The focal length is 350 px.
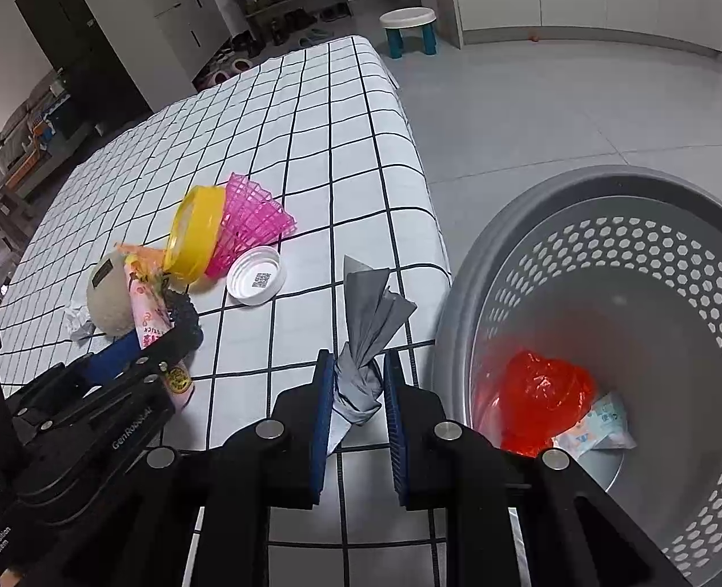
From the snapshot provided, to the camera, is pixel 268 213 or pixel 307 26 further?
pixel 307 26

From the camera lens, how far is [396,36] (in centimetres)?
128.1

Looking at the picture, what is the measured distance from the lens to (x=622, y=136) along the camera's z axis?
2.564ft

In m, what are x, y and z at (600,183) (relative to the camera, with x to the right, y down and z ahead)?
(0.145, -0.065, 0.169)

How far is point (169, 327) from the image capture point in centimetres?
19.7

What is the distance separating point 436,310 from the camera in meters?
0.179

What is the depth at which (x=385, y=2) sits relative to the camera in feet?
6.939

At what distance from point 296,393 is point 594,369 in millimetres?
323

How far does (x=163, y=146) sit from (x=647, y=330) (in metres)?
0.614

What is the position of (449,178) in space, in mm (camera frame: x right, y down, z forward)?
(231, -298, 862)

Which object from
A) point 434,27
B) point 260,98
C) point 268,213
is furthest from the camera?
point 434,27

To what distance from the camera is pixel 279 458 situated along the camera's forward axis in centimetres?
7.1

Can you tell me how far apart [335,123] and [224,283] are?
0.601 feet

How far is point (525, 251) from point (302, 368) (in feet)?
0.463

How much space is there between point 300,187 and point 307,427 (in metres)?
0.218

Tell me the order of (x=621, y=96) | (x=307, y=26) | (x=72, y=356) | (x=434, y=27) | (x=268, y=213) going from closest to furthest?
(x=268, y=213), (x=72, y=356), (x=621, y=96), (x=434, y=27), (x=307, y=26)

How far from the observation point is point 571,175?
6.72 inches

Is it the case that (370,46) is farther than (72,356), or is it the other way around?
(370,46)

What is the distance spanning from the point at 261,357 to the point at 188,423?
63mm

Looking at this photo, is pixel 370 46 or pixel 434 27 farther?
pixel 434 27

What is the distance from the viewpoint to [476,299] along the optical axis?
0.483 ft

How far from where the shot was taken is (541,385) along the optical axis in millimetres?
274

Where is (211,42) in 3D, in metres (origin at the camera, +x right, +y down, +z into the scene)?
(-1.099, -1.845, 1.924)
